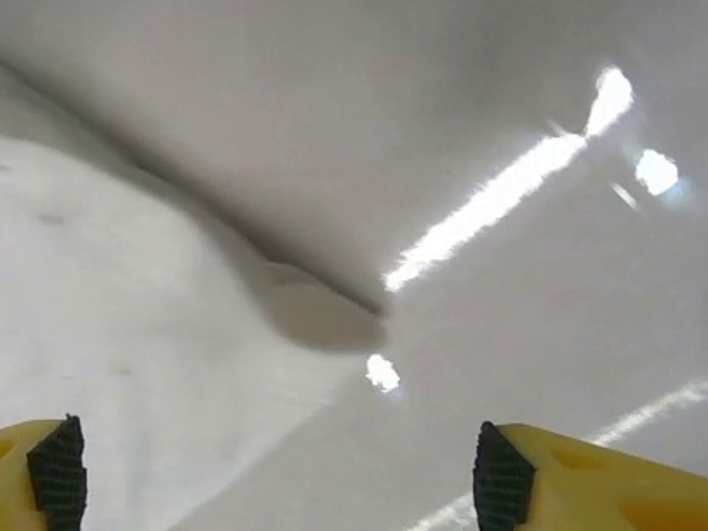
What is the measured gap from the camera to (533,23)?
109 mm

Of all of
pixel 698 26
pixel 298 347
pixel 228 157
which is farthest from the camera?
pixel 298 347

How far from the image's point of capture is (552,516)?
0.08 m

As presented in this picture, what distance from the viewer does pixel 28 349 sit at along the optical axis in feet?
0.58

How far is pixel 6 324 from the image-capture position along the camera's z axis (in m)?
0.17

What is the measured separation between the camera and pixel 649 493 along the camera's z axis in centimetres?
7.7

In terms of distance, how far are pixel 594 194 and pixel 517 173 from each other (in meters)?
0.01

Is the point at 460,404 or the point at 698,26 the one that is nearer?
the point at 698,26

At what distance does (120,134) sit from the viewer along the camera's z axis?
0.435ft

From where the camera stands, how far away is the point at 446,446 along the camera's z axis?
7.00 inches

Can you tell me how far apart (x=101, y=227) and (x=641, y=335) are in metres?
0.12

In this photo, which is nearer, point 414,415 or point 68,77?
point 68,77

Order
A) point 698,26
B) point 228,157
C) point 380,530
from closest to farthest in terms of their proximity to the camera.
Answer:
point 698,26
point 228,157
point 380,530

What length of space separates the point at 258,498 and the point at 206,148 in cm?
11.8

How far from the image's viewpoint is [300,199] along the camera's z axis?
0.14 metres

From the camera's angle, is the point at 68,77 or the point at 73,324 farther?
the point at 73,324

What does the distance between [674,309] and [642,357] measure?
0.01m

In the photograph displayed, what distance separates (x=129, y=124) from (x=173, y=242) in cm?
2.9

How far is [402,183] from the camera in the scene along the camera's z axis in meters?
0.13

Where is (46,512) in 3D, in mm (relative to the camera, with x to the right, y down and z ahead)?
(-37, 29, 80)

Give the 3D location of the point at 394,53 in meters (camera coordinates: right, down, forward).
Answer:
(0.007, -0.036, 0.115)

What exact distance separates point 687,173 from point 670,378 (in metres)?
0.05

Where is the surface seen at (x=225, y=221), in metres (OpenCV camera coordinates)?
(-0.027, -0.009, 0.143)
